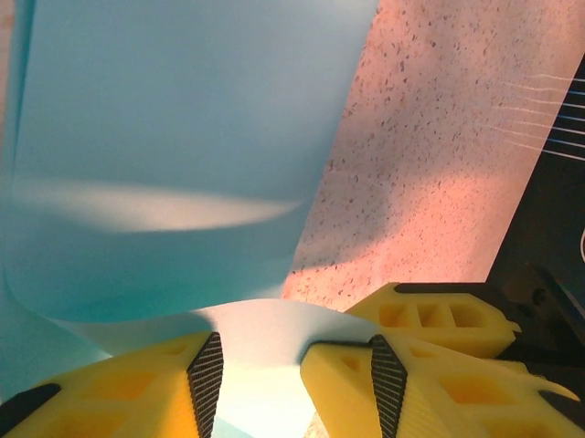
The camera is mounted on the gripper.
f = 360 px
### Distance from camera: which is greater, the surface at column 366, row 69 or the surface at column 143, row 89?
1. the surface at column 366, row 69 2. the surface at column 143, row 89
1

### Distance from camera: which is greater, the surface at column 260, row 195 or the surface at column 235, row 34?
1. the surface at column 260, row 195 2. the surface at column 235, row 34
1

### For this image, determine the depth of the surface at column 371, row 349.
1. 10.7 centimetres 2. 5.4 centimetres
1

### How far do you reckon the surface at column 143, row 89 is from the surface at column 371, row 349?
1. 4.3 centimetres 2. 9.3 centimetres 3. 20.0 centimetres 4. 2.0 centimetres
2

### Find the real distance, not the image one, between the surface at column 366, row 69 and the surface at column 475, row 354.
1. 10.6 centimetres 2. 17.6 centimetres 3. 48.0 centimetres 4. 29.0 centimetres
1

